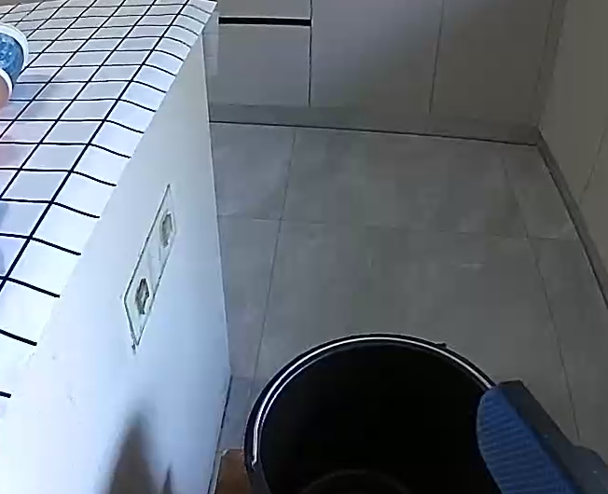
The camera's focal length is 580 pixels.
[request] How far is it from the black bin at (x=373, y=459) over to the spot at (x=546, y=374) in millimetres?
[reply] 805
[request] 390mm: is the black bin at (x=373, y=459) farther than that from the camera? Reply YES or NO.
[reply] YES.
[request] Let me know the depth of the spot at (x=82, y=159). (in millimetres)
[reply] 401
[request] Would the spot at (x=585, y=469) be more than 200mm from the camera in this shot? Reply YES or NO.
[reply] NO.
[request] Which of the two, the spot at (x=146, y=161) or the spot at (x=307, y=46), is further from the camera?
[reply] spot at (x=307, y=46)
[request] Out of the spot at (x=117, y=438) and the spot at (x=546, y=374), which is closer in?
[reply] spot at (x=117, y=438)
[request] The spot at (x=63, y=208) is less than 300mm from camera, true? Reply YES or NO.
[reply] NO.
